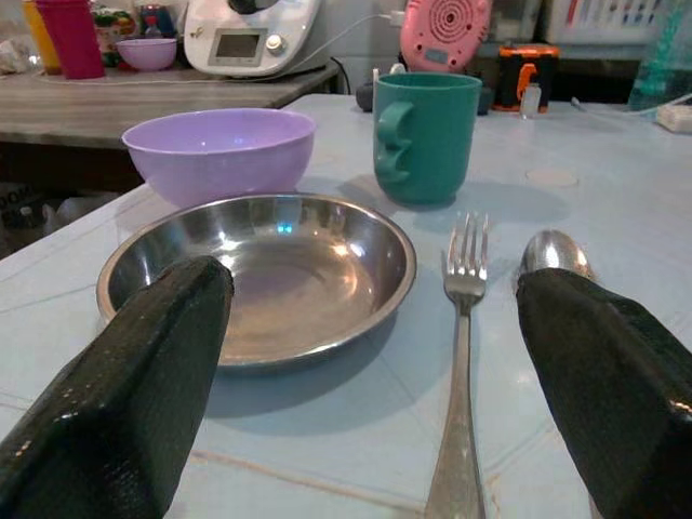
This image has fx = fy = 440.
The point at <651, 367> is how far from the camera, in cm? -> 6.1 centimeters
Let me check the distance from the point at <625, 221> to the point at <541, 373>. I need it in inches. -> 11.6 inches
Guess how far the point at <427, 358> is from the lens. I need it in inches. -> 8.0 inches
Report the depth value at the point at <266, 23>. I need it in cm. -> 84.1 centimeters
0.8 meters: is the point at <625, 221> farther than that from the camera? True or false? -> false
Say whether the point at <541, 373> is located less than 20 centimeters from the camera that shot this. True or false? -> true
